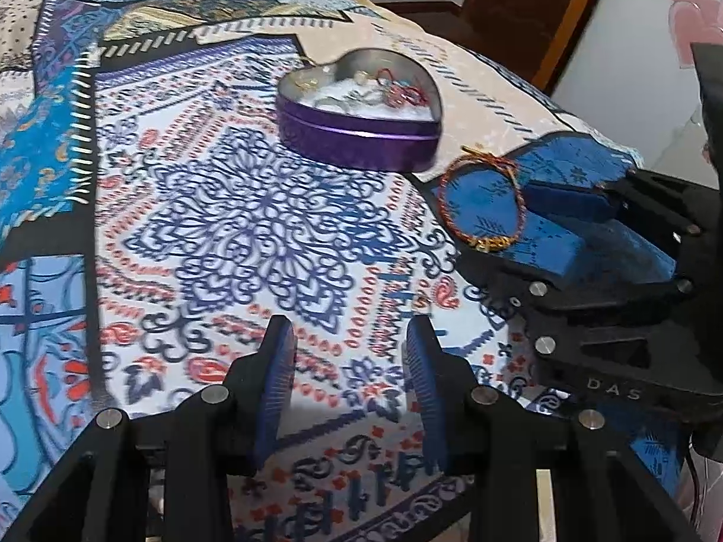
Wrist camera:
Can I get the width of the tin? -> About 91 millimetres
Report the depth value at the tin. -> About 189 millimetres
